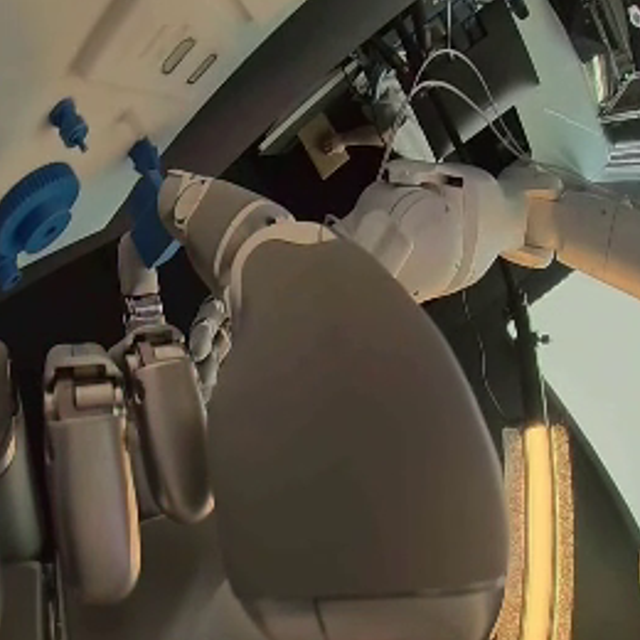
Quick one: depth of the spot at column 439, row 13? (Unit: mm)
I'd say 1045mm.

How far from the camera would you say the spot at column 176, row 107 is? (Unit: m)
Roughly 0.213m.

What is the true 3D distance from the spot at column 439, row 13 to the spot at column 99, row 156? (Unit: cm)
Approximately 135.1cm.

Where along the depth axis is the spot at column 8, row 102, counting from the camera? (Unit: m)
Roughly 0.076m.

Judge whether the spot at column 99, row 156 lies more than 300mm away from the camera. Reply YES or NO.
NO.

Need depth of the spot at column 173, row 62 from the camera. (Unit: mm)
I'd estimate 146mm.

